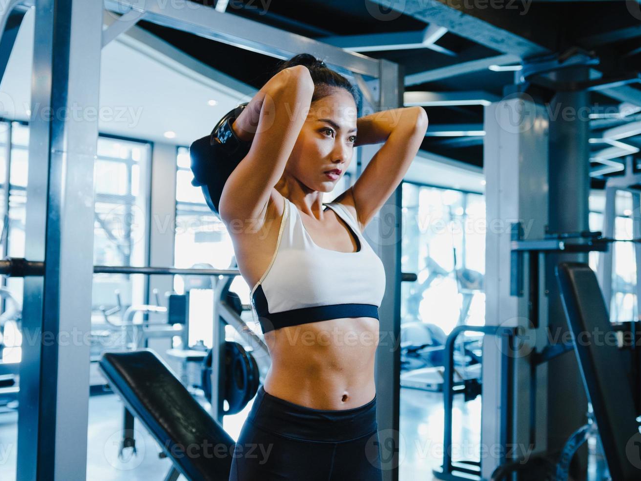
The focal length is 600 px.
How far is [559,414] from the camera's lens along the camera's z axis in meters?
3.36

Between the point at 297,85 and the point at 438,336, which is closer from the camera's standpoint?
the point at 297,85

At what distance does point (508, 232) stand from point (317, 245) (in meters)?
2.45

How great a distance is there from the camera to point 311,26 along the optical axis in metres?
3.81

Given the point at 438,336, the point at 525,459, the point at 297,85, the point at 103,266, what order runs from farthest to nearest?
1. the point at 438,336
2. the point at 525,459
3. the point at 103,266
4. the point at 297,85

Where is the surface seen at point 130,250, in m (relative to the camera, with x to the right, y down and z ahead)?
(-2.32, 0.12, 7.52)

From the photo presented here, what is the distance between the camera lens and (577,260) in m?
3.47

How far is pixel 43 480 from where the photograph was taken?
1482 mm

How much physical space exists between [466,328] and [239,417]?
8.82 ft

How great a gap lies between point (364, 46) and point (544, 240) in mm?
1666

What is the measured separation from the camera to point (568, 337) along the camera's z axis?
3343 millimetres

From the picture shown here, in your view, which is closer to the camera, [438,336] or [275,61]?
[275,61]

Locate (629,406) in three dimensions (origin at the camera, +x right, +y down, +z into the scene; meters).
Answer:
(1.18, 0.63, 2.23)

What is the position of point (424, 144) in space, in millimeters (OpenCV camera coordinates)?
(1224, -1128, 7034)

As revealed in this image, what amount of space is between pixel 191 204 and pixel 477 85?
432 centimetres

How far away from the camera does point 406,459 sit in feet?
12.9

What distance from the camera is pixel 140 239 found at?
7.54m

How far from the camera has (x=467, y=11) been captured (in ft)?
8.73

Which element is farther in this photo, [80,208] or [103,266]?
[103,266]

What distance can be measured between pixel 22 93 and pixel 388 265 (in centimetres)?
509

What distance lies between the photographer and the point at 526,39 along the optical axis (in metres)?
3.04

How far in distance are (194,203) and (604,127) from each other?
16.4 feet

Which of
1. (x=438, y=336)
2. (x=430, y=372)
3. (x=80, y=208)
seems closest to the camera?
(x=80, y=208)
